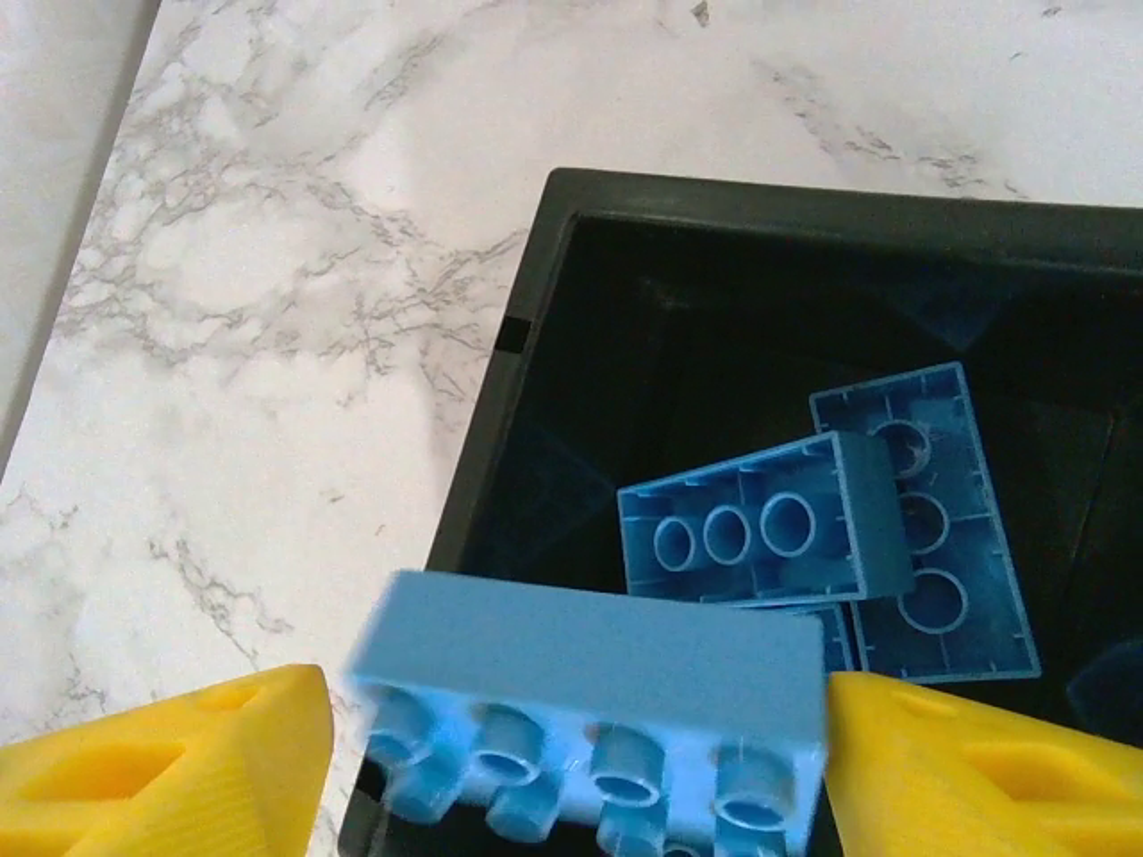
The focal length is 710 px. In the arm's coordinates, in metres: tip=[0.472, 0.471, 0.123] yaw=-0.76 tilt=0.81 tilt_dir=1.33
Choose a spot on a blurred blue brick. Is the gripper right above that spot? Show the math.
Blurred blue brick: at (590, 670)
Where the gripper would land: (575, 705)
Offset right in the picture: about 0.009 m
Offset up in the picture: about 0.005 m
Picture right, in the arm's axes = (cos(yaw), sin(yaw)) = (cos(-0.76), sin(-0.76)) = (0.725, -0.689)
Picture up, in the arm's axes = (-sin(yaw), cos(yaw)) = (0.689, 0.725)
Move = offset right * picture right + offset up * picture up = 0.009 * (0.725, -0.689) + 0.005 * (0.689, 0.725) = (0.010, -0.003) m
Goal = tip + move = (0.472, 0.471) + (0.010, -0.003) = (0.482, 0.468) m
Length of the move = sqrt(0.010^2 + (-0.003)^2) = 0.010 m
Lined up (within 0.02 m)? 0.010 < 0.02, so yes
